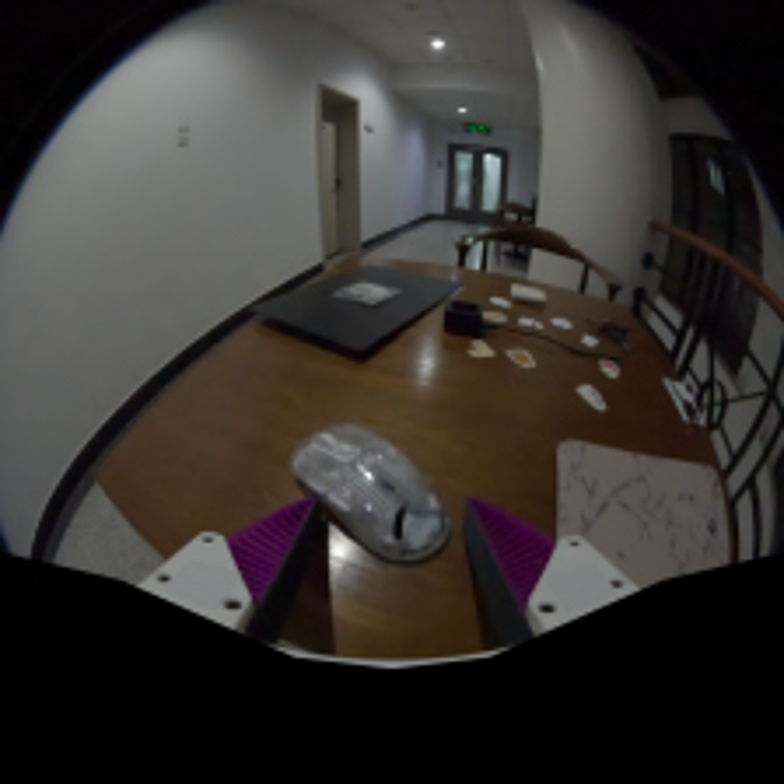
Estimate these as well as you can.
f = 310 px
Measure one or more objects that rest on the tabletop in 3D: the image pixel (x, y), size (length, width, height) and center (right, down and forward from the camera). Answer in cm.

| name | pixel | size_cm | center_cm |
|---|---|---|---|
| transparent computer mouse | [372, 488] | [11.8, 5.9, 3.1] | [-1.6, 6.7, 20.3] |

